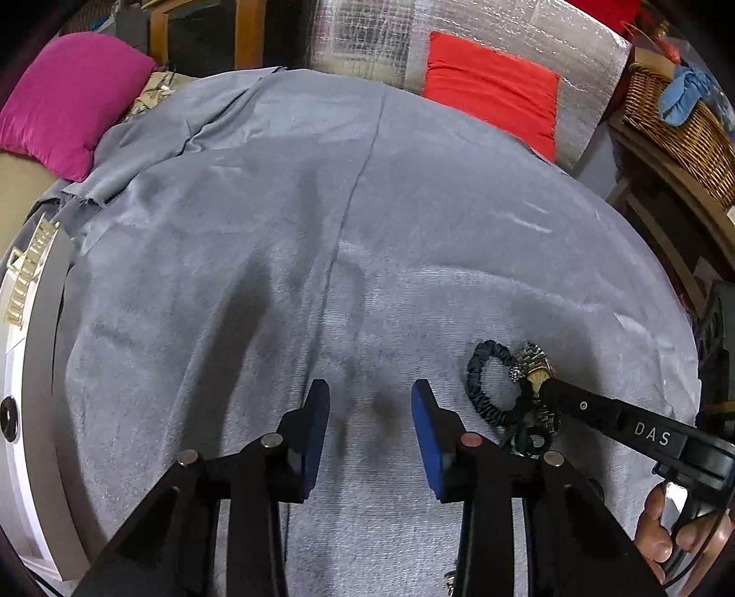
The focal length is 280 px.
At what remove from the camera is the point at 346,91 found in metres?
0.382

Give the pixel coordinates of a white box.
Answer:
(27, 367)

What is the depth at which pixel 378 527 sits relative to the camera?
0.120 metres

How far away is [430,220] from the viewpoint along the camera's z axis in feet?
0.878

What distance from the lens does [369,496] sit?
12.9cm

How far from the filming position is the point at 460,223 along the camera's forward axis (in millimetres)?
273

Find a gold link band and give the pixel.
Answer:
[32, 271]

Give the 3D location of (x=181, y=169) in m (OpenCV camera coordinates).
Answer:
(-0.237, -0.188, 0.268)

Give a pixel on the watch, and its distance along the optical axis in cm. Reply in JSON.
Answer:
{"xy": [533, 361], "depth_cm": 17.9}

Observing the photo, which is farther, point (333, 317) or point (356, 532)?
point (333, 317)

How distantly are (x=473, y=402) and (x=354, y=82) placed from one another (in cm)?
56.0

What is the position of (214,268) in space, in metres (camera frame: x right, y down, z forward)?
(-0.116, -0.037, 0.191)

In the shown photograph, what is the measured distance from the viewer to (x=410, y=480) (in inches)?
5.35

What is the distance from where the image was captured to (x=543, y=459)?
0.062m

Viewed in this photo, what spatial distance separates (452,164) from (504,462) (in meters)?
0.415

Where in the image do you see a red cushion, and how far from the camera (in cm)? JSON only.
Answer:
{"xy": [491, 87], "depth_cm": 50.5}

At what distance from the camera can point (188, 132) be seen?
318 mm

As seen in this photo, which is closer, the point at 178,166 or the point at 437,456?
the point at 437,456

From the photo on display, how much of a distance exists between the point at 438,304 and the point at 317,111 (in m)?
0.388

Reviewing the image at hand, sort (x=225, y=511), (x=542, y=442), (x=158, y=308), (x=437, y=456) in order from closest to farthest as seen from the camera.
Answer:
(x=437, y=456)
(x=225, y=511)
(x=542, y=442)
(x=158, y=308)

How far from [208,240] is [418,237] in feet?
0.609

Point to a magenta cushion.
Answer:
[69,101]

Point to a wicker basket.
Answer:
(695, 147)
